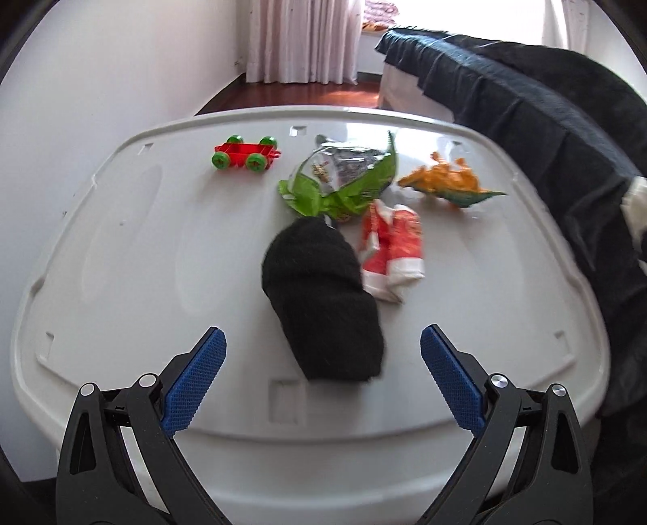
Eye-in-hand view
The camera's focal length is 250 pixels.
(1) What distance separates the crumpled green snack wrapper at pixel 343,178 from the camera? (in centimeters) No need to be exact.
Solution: 18 cm
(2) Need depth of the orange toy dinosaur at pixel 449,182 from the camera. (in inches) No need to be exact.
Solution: 8 in
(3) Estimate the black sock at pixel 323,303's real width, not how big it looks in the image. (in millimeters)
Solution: 42 mm
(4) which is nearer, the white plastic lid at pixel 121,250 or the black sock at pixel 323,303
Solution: the black sock
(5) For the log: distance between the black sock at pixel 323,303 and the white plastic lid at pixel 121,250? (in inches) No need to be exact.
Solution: 8 in
